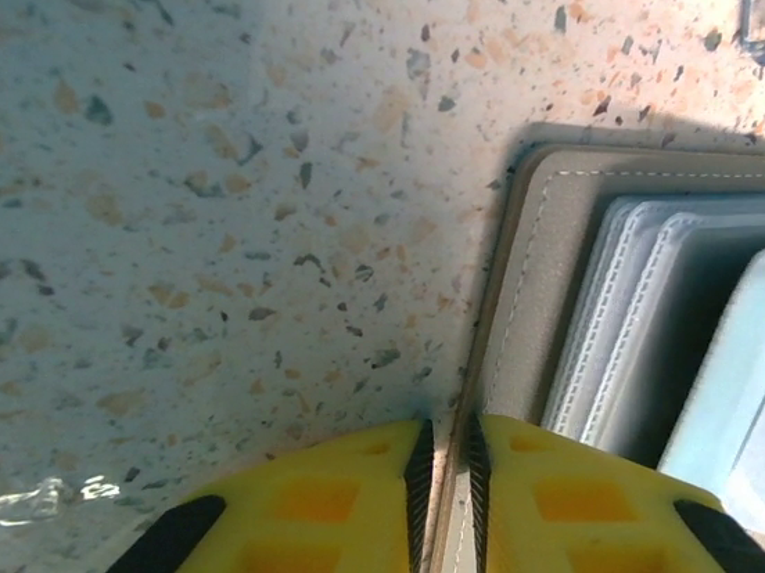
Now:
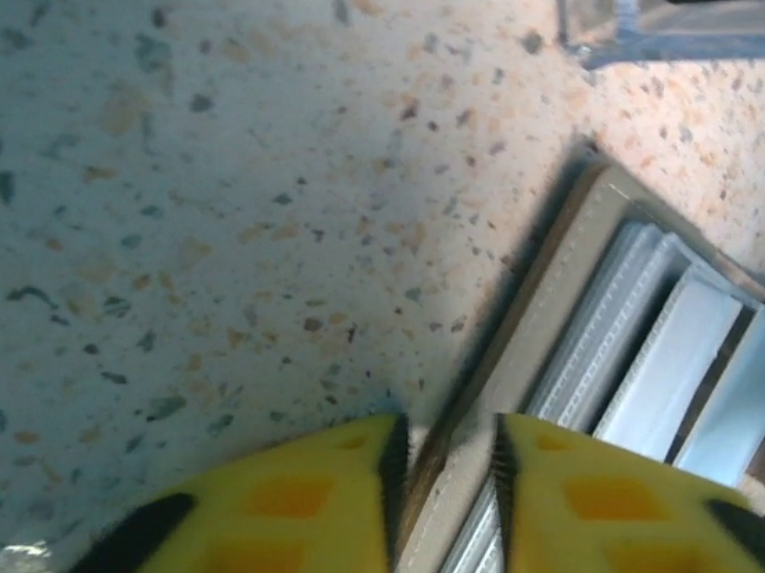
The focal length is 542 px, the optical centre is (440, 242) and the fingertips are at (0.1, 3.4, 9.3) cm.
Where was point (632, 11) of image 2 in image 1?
out of view
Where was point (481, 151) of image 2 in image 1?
[654, 142]
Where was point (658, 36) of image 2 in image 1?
out of view
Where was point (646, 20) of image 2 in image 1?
out of view
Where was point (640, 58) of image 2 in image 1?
out of view
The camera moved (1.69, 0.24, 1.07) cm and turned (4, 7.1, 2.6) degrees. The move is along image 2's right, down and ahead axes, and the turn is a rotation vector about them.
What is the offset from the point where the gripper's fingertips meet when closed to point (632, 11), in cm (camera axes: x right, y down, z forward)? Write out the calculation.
Same point in image 1: out of view, so can't triangulate
Depth ≈ 8.5 cm
Right of the camera = (x - centre x) * depth / focal length = (632 - 440) * 8.5 / 542 = 3.0 cm
Down from the camera = (y - centre y) * depth / focal length = (11 - 242) * 8.5 / 542 = -3.6 cm
From the fingertips = (right, down, depth) - fingertips = (3.0, -3.6, 8.5) - (0.1, 3.4, 9.3) = (2.9, -7.0, -0.8) cm
Between the fingers? no
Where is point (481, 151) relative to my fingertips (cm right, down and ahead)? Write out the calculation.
Same point in image 1: (654, 142)
Lens distortion: small
Without the rotation = (654, 142) rotated by (-4, -7.1, -2.6) degrees = (574, 176)
Parallax in x = 574 - 481 = 93 px
Pixels from centre = 574 - 440 = 134 px
Depth = (focal length * move right - pixels from centre * move ahead) / parallax = (542 * 1.69 - 134 * 1.07) / 93 = (915.98 - 143.38) / 93 = 772.6 / 93 = 8.3 cm
Right of the camera = (x - centre x) * depth / focal length = (481 - 440) * 8.3 / 542 = 0.6 cm
Down from the camera = (y - centre y) * depth / focal length = (151 - 242) * 8.3 / 542 = -1.4 cm
From the fingertips = (right, down, depth) - fingertips = (0.6, -1.4, 8.3) - (0.1, 3.4, 9.3) = (0.5, -4.8, -1.0) cm
Between the fingers? no
